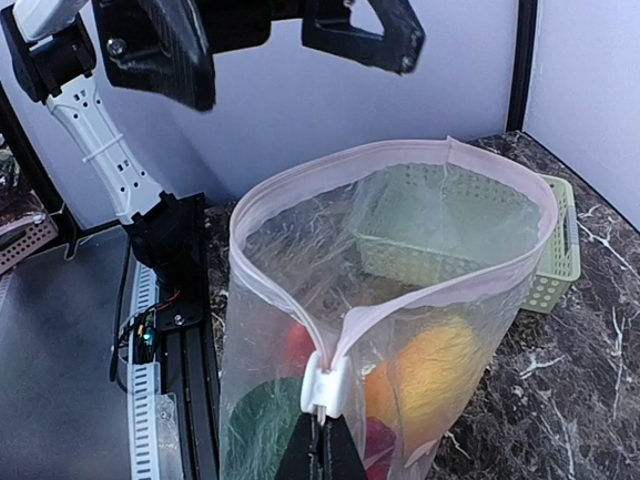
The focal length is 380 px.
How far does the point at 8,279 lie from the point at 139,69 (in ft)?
2.63

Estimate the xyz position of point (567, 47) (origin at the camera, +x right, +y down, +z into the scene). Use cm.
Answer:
(48.2, -37.4, 56.6)

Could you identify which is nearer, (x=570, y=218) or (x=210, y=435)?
(x=210, y=435)

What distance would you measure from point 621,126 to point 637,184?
0.10m

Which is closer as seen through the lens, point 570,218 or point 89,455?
point 89,455

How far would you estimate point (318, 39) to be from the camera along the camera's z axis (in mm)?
136

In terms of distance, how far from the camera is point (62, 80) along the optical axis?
343mm

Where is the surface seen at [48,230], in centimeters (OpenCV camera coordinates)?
(-56.2, -1.9, 64.8)

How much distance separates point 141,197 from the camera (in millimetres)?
437

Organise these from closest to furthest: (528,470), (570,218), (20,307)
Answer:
(528,470) → (570,218) → (20,307)

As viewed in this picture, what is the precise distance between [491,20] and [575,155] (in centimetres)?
32.4

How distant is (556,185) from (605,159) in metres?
0.20

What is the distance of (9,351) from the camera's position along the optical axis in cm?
48.4

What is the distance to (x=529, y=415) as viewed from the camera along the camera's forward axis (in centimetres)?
34.9

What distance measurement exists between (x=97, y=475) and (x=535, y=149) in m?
0.94

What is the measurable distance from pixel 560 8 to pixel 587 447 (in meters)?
0.74

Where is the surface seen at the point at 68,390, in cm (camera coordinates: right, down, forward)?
(-35.9, 21.6, 43.2)

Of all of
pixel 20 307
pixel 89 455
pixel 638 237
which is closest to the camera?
pixel 89 455

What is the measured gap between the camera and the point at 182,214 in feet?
1.59

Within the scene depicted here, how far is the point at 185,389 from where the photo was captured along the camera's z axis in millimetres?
433

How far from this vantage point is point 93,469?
1.150 feet

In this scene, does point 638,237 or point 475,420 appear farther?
point 638,237

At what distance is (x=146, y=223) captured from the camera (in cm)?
44.8
